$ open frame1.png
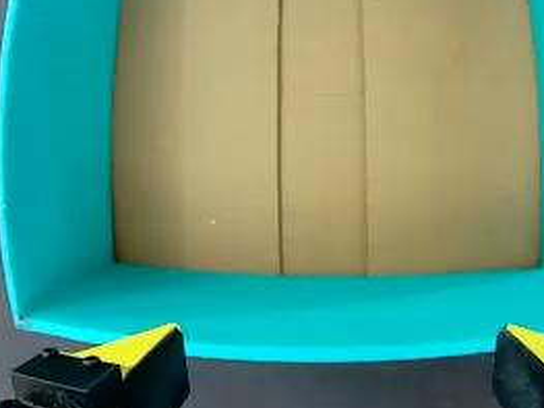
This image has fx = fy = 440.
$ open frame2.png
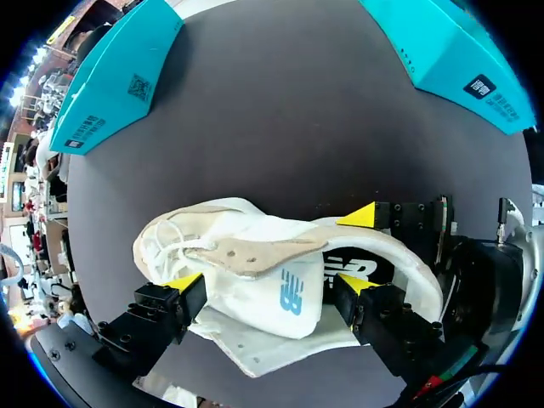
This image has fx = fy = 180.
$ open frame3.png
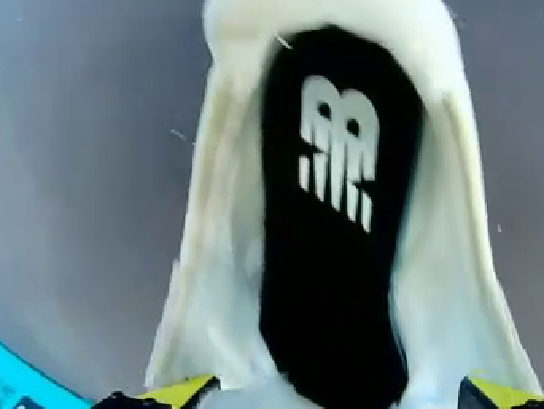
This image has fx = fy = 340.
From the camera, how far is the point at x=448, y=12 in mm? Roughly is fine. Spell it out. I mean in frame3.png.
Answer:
one hundred thirty-four millimetres
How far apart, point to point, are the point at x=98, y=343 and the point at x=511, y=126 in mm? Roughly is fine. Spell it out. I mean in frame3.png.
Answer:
three hundred forty-nine millimetres
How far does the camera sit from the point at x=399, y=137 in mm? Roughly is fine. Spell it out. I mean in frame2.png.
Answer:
one hundred fifty-six millimetres
